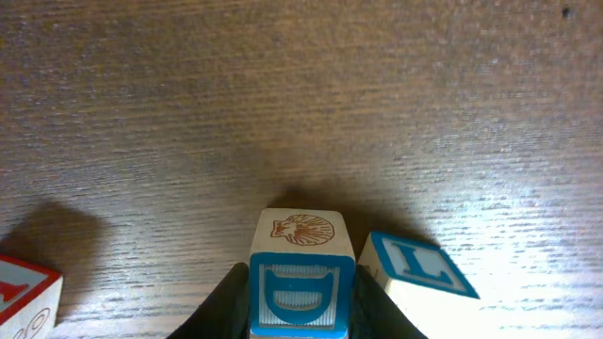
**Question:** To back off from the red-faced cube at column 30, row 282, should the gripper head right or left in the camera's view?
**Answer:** Right

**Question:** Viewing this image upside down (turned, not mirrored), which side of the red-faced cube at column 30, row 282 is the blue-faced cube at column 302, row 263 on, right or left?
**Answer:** Left

